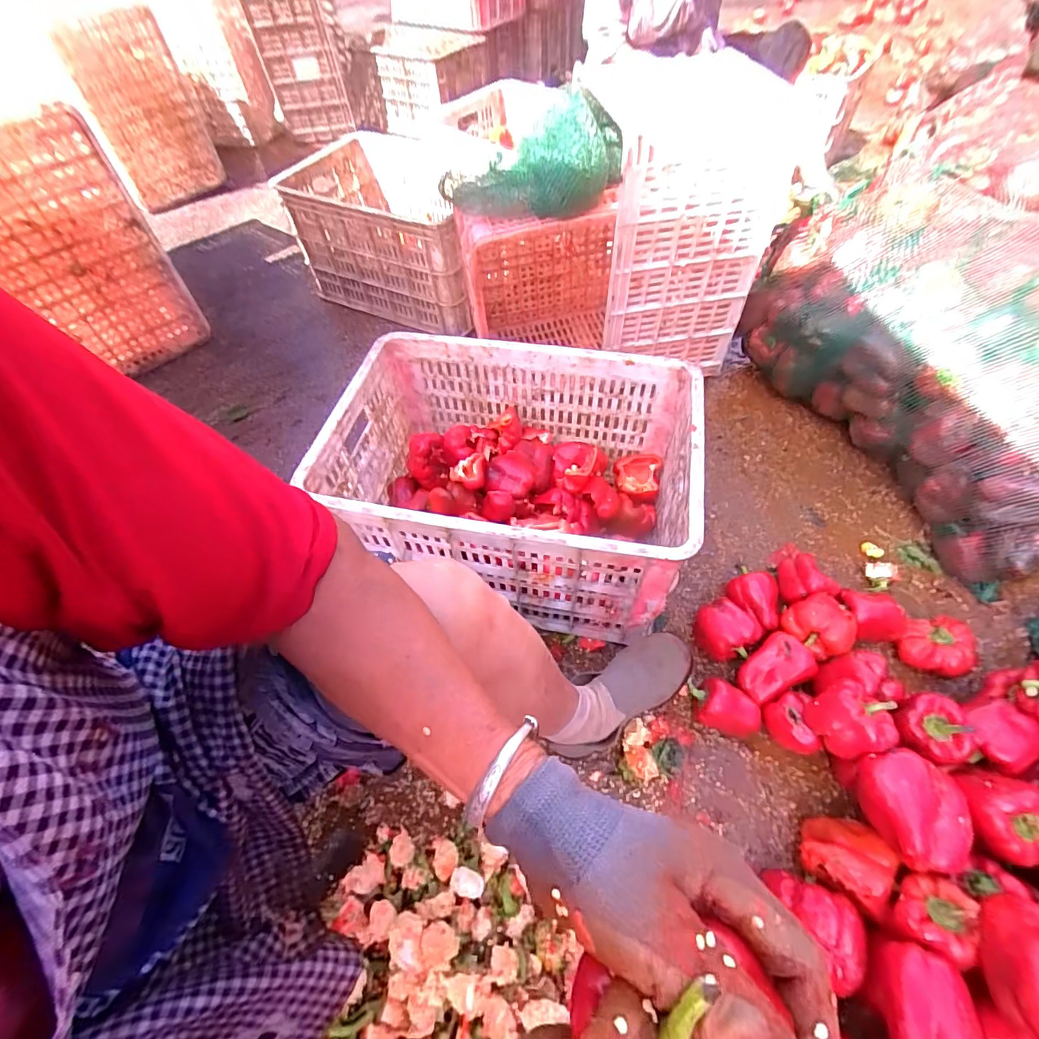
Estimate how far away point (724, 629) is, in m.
0.704
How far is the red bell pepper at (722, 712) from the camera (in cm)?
69.0
